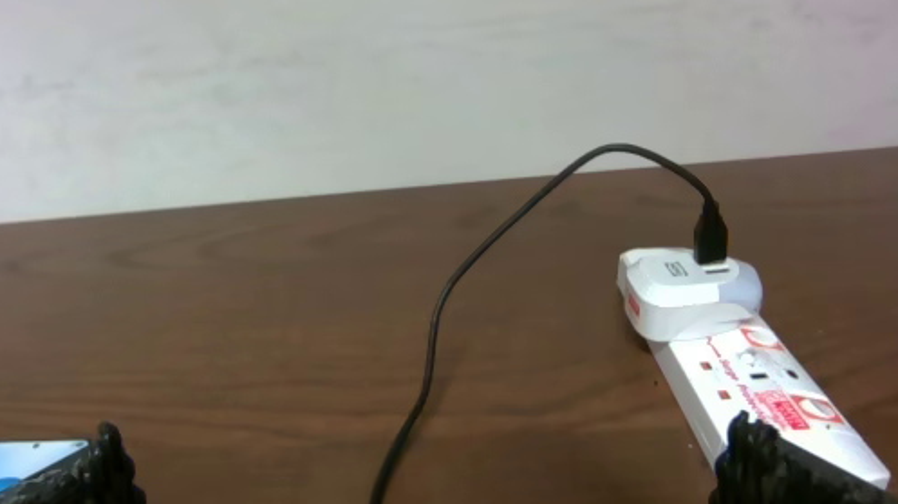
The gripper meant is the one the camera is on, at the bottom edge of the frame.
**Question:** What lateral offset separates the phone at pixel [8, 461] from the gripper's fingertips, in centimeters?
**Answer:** Left 24.3 centimeters.

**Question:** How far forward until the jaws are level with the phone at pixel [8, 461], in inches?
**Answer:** 7.6 inches.

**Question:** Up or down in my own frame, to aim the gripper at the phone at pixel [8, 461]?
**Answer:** Down.

